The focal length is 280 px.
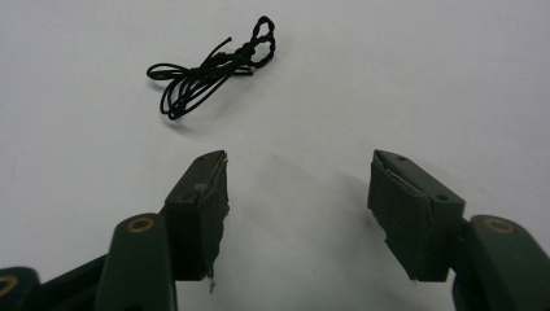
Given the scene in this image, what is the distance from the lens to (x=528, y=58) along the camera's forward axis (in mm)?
135

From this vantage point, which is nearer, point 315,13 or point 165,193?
point 165,193

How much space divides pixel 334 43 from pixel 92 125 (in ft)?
0.427

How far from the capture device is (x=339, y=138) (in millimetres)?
127

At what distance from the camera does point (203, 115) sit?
5.41 inches

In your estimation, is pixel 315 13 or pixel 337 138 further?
pixel 315 13

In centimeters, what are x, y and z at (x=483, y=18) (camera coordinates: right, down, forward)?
(10.8, -7.1, 14.5)

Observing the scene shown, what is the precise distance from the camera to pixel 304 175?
12.2cm

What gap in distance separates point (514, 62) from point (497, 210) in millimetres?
75

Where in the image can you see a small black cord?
(210,68)

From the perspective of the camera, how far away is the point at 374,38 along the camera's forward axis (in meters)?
0.146

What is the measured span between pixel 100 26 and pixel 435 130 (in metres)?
0.192

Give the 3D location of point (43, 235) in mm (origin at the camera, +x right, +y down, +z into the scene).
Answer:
(-101, 35, 123)

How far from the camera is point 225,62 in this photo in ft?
0.456

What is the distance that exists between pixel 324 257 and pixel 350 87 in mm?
79

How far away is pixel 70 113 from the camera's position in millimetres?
145

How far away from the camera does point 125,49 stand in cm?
15.8
